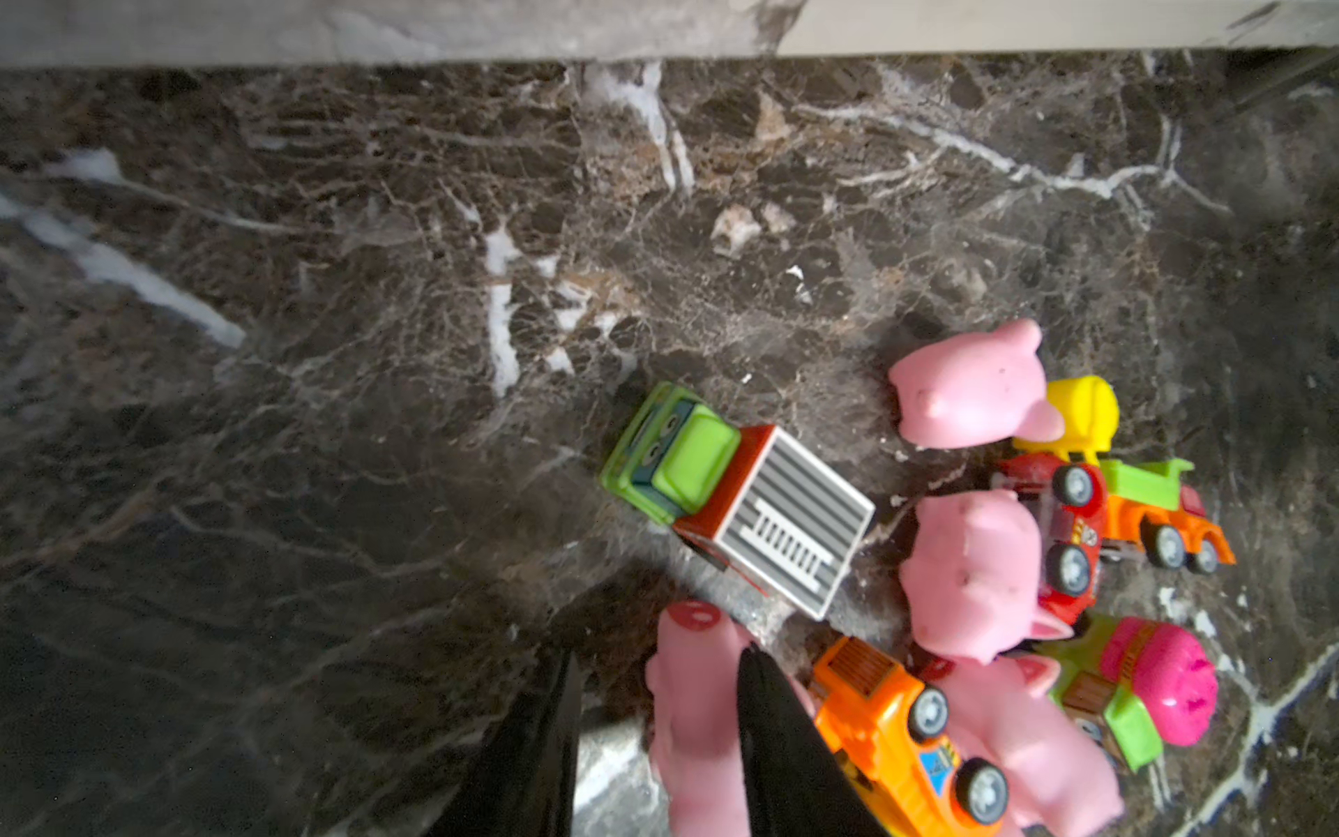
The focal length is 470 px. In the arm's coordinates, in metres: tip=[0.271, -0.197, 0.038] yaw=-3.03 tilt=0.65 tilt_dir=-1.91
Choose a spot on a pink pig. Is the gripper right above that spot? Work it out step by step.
Pink pig: pixel (697, 732)
Spot straight below the gripper: (626, 629)
Offset right in the image ≈ 0.007 m
Offset up in the image ≈ -0.011 m
Image right, in the arm's axes = (cos(yaw), sin(yaw)) = (cos(-3.03), sin(-3.03)) = (-0.994, -0.111)
Image up, in the arm's axes = (-sin(yaw), cos(yaw)) = (0.111, -0.994)
Move = offset right · image right + offset up · image up = 0.007 · (-0.994, -0.111) + (-0.011) · (0.111, -0.994) = (-0.008, 0.010) m
Goal = tip + move = (0.271, -0.197) + (-0.008, 0.010) = (0.263, -0.187) m
Distance to move = √((-0.008)² + 0.010²) = 0.013 m
Lined up (within 0.02 m)? 0.013 < 0.02, so yes
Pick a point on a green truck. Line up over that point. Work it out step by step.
Green truck: pixel (739, 501)
Spot straight below the gripper: (626, 629)
Offset right in the image ≈ 0.013 m
Offset up in the image ≈ 0.033 m
Image right, in the arm's axes = (cos(yaw), sin(yaw)) = (cos(-3.03), sin(-3.03)) = (-0.994, -0.111)
Image up, in the arm's axes = (-sin(yaw), cos(yaw)) = (0.111, -0.994)
Move = offset right · image right + offset up · image up = 0.013 · (-0.994, -0.111) + 0.033 · (0.111, -0.994) = (-0.009, -0.034) m
Goal = tip + move = (0.271, -0.197) + (-0.009, -0.034) = (0.262, -0.231) m
Distance to move = √((-0.009)² + (-0.034)²) = 0.035 m
Lined up before moving (within 0.02 m)? 0.035 ≥ 0.02, so no
